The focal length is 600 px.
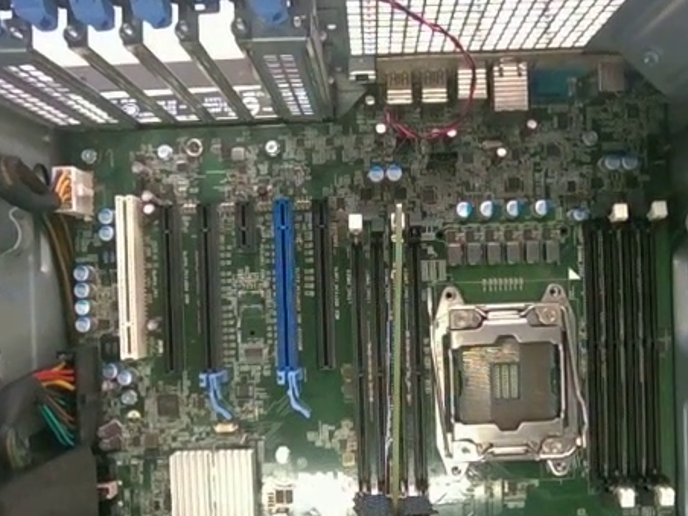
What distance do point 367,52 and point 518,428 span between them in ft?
0.67

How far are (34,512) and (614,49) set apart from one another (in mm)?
331

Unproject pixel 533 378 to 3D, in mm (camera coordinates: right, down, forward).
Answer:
(101, 64, 312)

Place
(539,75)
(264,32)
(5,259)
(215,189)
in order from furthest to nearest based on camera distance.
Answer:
(215,189)
(539,75)
(5,259)
(264,32)

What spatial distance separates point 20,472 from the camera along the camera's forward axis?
24.8 cm

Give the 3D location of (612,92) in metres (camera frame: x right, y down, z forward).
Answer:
(0.135, -0.083, 0.299)

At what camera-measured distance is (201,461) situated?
0.32m

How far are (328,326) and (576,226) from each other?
0.469 ft

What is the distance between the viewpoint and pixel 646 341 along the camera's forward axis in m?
0.31

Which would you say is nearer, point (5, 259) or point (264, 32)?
point (264, 32)

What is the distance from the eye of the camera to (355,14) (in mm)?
245

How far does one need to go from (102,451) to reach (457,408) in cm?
19.2

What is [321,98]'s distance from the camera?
0.29 m

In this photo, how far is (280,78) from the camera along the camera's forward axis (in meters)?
0.26

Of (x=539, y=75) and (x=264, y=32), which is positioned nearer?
(x=264, y=32)

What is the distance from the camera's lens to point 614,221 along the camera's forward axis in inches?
12.10

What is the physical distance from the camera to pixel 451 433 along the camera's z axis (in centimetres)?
31.2

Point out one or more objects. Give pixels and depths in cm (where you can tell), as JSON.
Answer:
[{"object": "ram", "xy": [396, 331]}, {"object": "empty socket", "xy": [506, 378], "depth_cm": 31.2}]
